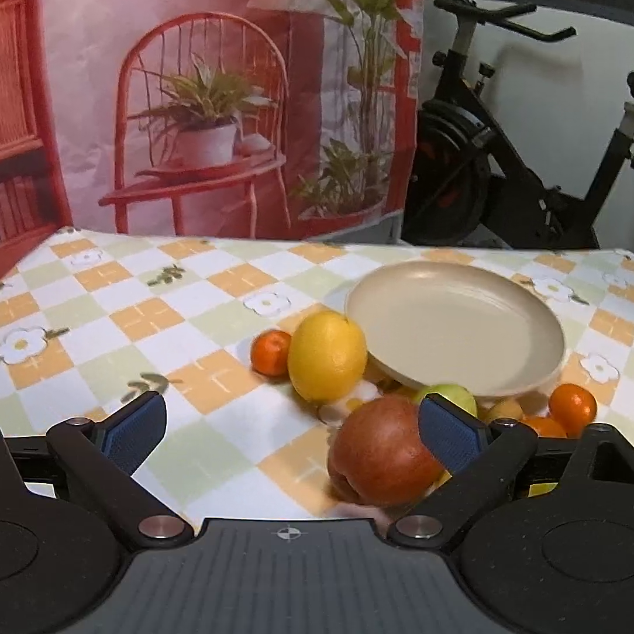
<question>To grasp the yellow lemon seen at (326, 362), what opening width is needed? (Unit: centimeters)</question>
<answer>5.3</answer>
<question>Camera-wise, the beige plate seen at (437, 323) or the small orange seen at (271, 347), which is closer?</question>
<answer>small orange</answer>
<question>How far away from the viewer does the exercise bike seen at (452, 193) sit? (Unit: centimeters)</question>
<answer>133.9</answer>
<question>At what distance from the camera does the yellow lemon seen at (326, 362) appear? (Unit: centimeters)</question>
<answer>28.4</answer>
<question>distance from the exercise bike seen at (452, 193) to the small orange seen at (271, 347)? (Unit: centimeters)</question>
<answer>121.5</answer>
